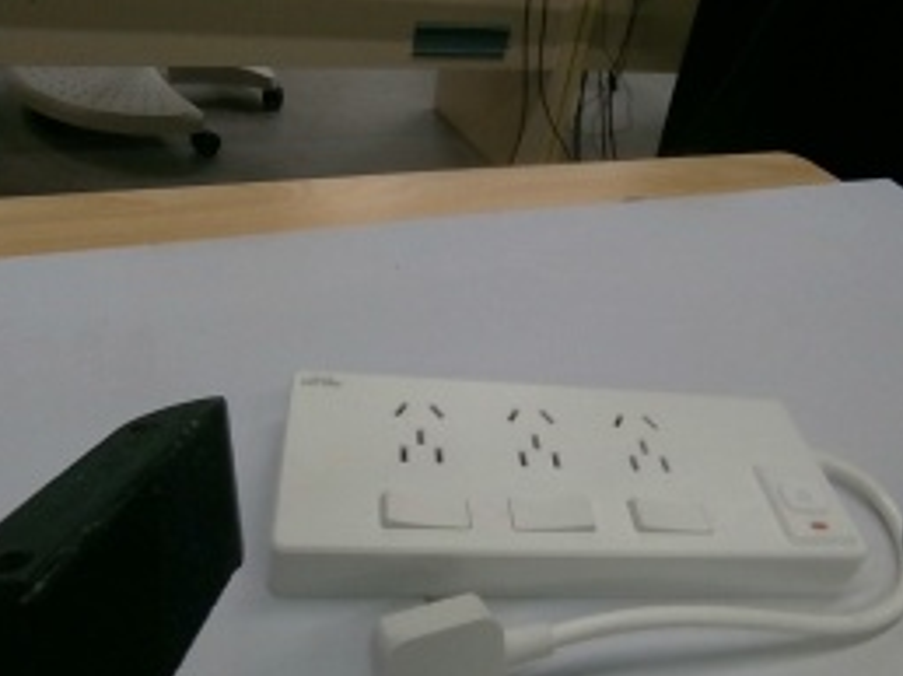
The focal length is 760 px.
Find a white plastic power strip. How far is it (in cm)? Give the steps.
Pixel: (484, 488)
Opposite edges: (281, 483), (824, 483)
Span in pixels = 824 - 281 = 543 px
Physical span ~ 20.5 cm
Depth = focal length * physical span / span in pixels = 760 * 20.5 / 543 = 28.7 cm
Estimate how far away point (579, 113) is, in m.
1.833
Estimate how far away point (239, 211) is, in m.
0.460
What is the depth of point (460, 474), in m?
0.267
